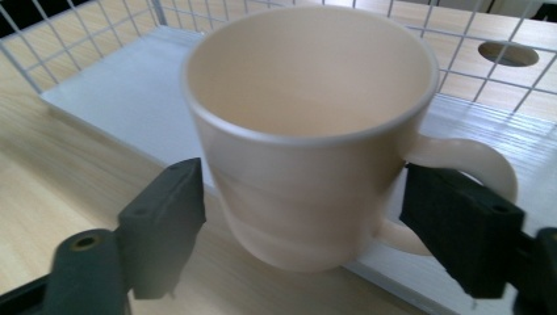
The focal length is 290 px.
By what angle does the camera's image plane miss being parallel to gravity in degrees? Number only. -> 49
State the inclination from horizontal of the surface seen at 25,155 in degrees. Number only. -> 0
